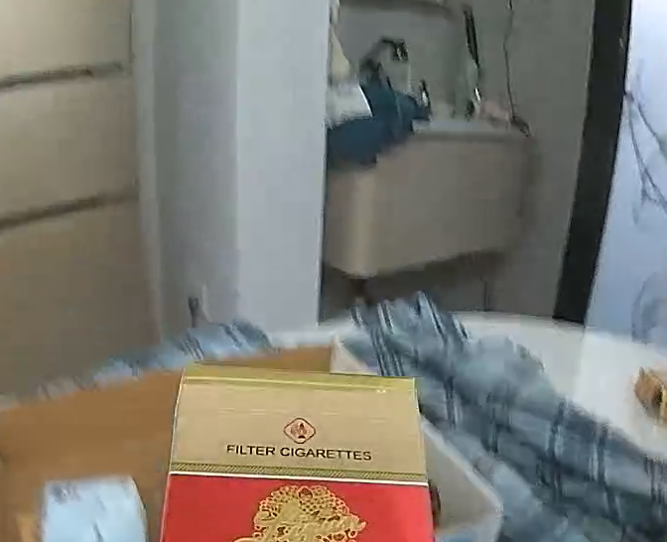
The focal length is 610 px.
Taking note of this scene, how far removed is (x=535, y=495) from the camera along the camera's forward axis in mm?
329

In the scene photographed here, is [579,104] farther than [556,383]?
Yes

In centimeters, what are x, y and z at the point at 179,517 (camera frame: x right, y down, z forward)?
(-3.0, 4.7, 10.8)

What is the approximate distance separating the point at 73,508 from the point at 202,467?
15.3cm

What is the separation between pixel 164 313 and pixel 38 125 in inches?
37.51

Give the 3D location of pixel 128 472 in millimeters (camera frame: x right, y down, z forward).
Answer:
(-120, 115, 329)

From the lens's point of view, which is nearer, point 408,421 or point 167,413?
point 408,421

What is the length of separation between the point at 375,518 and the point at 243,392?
0.041 m

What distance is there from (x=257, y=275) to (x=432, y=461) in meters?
1.188

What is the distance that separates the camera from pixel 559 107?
2009 mm

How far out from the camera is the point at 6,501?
0.292 m

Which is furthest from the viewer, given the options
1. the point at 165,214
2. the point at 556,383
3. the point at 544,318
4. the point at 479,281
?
the point at 479,281

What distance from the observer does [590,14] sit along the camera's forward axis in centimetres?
183.9

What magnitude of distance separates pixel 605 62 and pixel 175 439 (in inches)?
82.98

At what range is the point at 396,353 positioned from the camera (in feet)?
1.407

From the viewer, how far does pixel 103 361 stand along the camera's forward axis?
1.180 meters

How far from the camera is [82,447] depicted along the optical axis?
0.345 meters

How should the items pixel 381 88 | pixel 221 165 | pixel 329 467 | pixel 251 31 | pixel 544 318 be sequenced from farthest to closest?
pixel 544 318
pixel 381 88
pixel 221 165
pixel 251 31
pixel 329 467

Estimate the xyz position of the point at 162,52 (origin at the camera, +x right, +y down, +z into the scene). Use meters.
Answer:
(-0.445, -0.613, 1.545)

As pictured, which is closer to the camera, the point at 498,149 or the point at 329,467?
the point at 329,467

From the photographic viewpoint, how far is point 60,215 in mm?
1049

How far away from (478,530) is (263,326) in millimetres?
1296

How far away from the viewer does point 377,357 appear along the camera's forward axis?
43.4 centimetres
